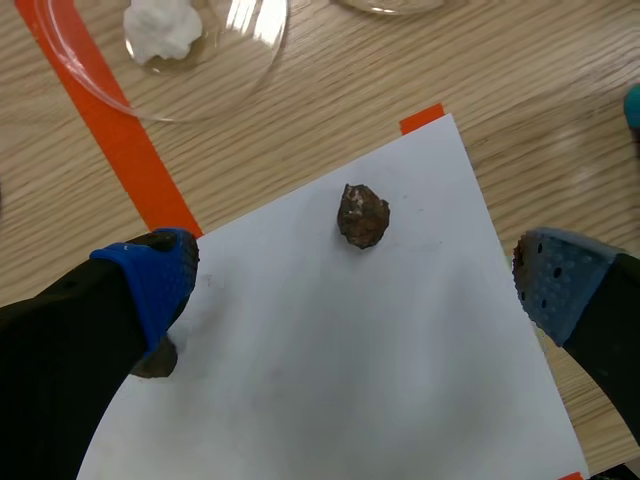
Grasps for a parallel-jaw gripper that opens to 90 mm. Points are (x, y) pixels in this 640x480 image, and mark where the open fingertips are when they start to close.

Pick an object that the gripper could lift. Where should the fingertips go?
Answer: [[323, 251], [397, 174]]

